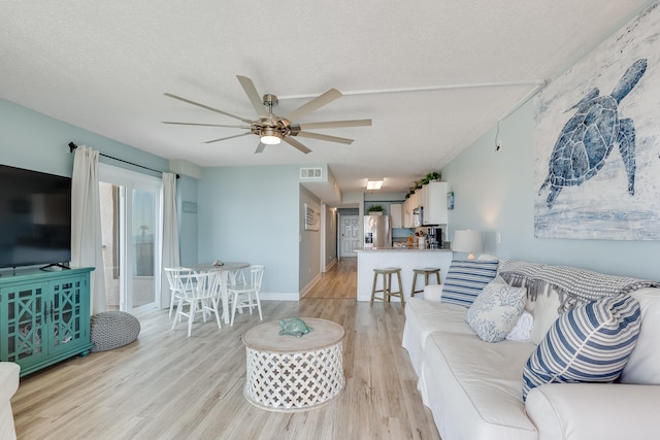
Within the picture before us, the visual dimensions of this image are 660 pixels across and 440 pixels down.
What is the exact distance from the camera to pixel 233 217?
5734mm

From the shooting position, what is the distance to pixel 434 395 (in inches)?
76.2

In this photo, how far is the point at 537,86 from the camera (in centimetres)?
248

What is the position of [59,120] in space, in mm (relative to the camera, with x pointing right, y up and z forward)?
(-2890, 1068, 3303)

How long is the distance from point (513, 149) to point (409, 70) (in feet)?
4.86

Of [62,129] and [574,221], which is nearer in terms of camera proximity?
[574,221]

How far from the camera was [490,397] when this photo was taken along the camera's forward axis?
1.29 metres

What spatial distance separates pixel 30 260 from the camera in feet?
9.02

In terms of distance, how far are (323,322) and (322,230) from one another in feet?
20.8

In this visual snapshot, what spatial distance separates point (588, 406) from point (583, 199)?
1.45 metres

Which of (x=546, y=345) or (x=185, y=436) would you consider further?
(x=185, y=436)

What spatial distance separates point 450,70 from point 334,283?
5682 mm

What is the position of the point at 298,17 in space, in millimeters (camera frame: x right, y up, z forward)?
(-176, 1134, 1727)

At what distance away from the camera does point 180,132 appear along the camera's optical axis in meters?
3.74

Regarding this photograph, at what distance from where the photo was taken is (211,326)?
4.07m

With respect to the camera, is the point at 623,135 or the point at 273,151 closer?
the point at 623,135

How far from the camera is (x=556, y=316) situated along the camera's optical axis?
70.7 inches

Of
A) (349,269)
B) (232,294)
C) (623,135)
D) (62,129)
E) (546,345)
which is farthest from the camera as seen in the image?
(349,269)

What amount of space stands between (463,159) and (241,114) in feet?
10.7

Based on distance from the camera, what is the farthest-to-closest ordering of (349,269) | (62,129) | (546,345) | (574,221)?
(349,269) > (62,129) > (574,221) > (546,345)

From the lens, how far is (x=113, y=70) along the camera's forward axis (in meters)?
2.29

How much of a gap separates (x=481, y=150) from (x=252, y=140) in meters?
2.96

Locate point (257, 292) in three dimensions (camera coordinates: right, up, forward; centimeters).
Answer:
(-104, -103, 441)
